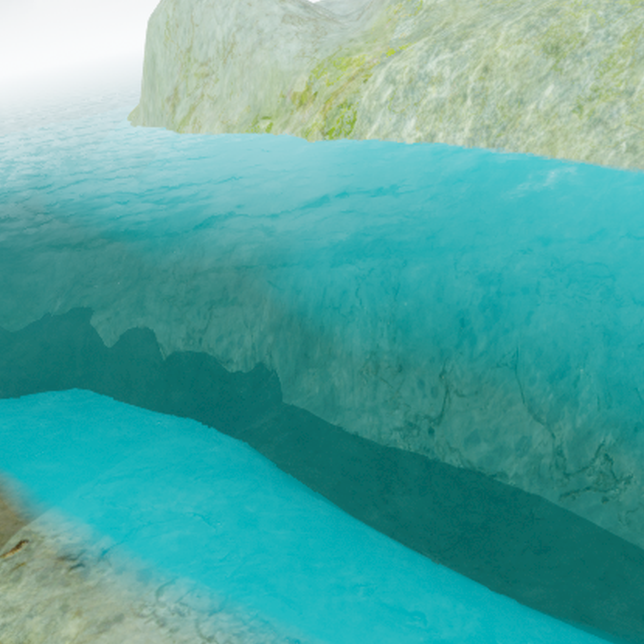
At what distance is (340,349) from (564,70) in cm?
1097

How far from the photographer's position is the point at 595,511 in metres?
11.6

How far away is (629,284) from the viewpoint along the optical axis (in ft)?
39.1

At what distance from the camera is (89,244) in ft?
92.2

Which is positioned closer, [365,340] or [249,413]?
[365,340]

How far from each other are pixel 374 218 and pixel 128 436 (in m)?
11.8

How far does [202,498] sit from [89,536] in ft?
5.19

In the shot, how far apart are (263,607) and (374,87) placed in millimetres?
19366

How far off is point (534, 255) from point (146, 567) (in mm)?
11905

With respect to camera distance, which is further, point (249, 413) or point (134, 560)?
point (249, 413)

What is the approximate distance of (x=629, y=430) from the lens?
1138 cm

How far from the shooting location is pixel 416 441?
14366 mm

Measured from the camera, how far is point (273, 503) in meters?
7.30

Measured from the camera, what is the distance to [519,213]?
1452 cm

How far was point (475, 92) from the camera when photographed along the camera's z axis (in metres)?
17.1

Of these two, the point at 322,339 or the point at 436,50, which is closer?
the point at 322,339

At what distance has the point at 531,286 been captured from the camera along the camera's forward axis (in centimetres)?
1316

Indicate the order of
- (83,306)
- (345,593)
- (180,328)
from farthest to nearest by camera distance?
(83,306) → (180,328) → (345,593)

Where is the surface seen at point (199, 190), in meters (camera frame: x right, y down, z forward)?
(-6.17, -6.64, 23.90)

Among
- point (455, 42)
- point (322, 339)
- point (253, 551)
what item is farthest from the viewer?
point (455, 42)

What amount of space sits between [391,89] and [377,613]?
733 inches

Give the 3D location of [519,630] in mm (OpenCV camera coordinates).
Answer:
(1993, 3137, 5598)

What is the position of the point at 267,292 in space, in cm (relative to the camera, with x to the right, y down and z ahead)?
(-215, -120, 1900)
